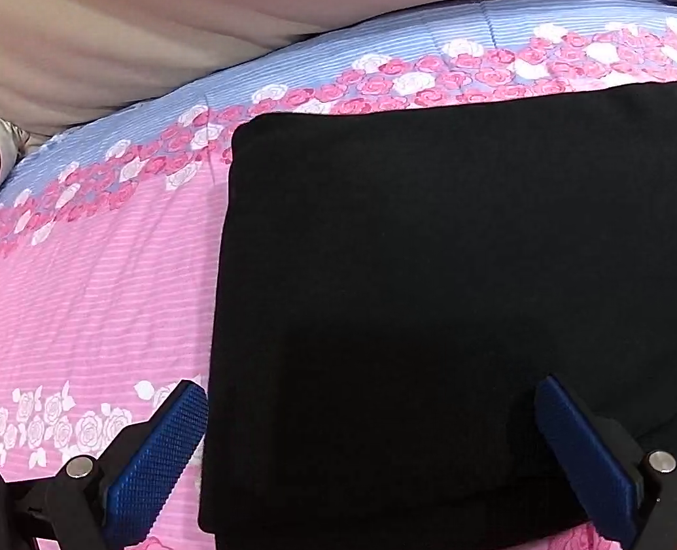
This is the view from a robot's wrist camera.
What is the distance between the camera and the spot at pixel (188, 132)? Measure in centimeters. 35.8 cm
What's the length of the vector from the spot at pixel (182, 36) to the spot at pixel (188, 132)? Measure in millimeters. 126 mm
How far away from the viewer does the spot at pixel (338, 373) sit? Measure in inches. 5.1 in
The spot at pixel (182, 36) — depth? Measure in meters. 0.366 m
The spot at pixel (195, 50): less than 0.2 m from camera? nope
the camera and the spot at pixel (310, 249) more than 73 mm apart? yep
